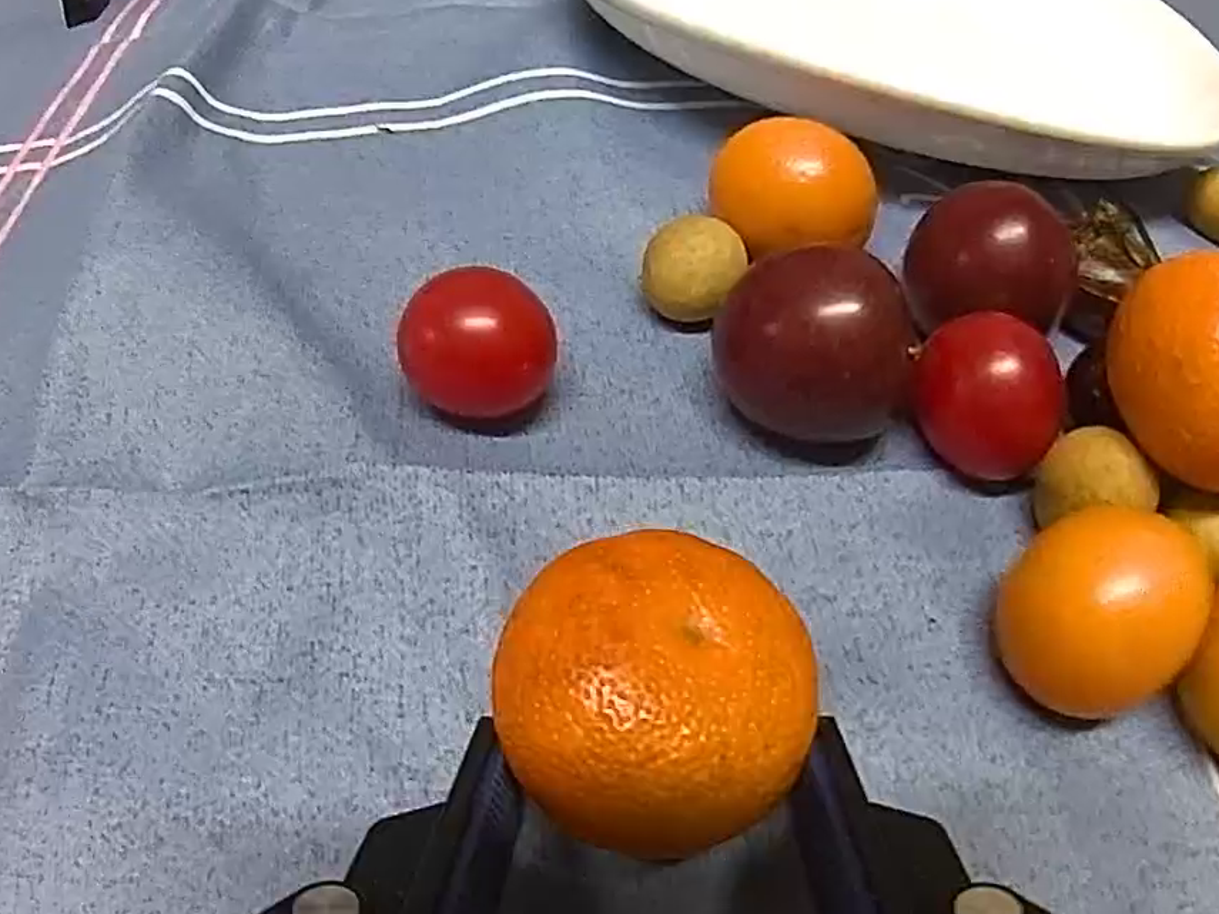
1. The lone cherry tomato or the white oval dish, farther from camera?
white oval dish
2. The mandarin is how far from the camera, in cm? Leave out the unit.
9.7
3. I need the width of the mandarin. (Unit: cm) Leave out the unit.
4.0
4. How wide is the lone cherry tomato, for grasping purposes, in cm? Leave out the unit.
3.0
